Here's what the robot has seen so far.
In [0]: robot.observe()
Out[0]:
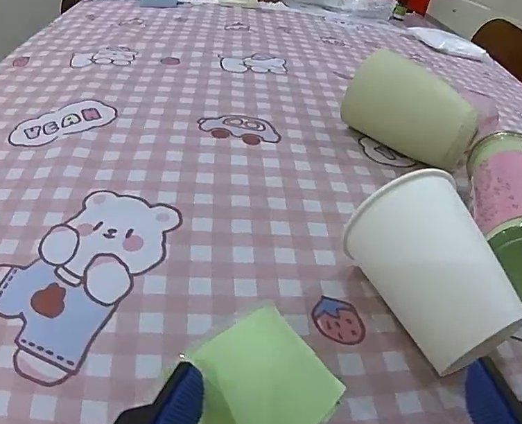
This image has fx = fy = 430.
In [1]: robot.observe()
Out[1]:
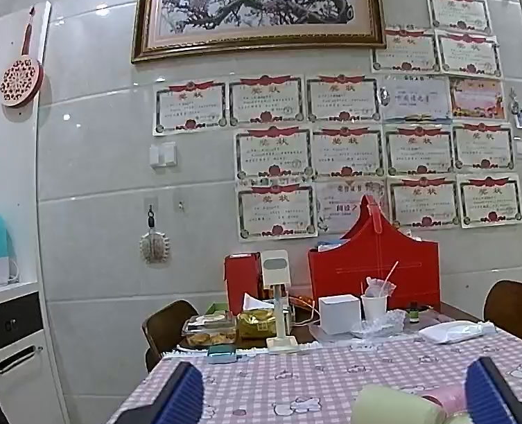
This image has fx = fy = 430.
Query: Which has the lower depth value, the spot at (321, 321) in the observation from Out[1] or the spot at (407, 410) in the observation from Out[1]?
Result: The spot at (407, 410) in the observation from Out[1]
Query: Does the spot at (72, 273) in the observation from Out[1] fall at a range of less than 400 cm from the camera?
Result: Yes
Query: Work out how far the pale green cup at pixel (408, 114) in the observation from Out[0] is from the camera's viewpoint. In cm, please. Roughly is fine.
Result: About 32 cm
